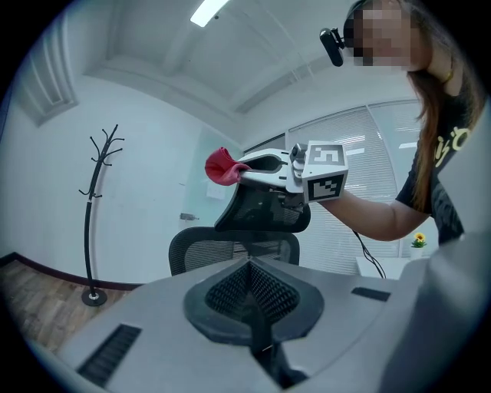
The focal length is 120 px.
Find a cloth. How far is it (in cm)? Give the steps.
Location: (221, 166)
Endpoints: (215, 183), (233, 158)
Apparent size = sqrt((233 - 215)**2 + (183 - 158)**2) = 31 px
True size ~ 5.3 cm
Distance = focal length * true size / apparent size = 120 * 5.3 / 31 = 20.5 cm
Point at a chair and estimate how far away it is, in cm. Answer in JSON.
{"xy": [231, 246], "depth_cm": 32.9}
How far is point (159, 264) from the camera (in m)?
1.08
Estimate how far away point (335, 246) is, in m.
0.88
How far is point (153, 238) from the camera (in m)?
1.09
